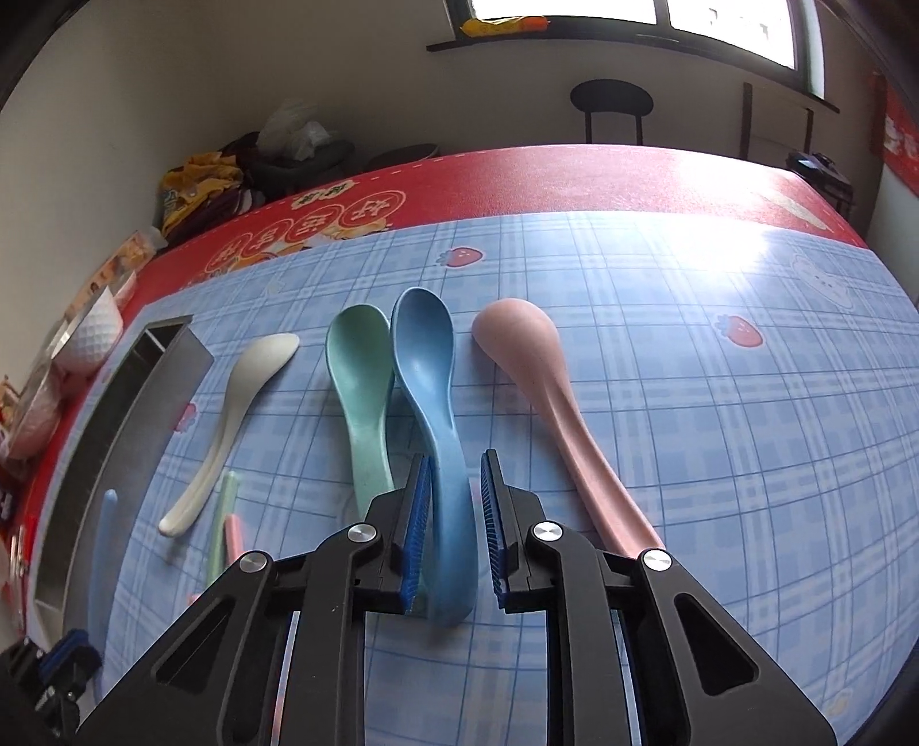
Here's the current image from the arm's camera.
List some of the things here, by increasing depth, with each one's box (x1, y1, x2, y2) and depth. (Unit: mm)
- pink plastic spoon: [472, 298, 663, 558]; 150 mm
- blue plastic spoon: [391, 287, 478, 626]; 161 mm
- green plastic spoon: [326, 304, 394, 519]; 171 mm
- white plastic spoon: [158, 333, 299, 538]; 186 mm
- yellow cloth: [160, 152, 243, 238]; 659 mm
- clear plastic bag: [257, 99, 316, 158]; 753 mm
- black chair: [364, 143, 440, 173]; 888 mm

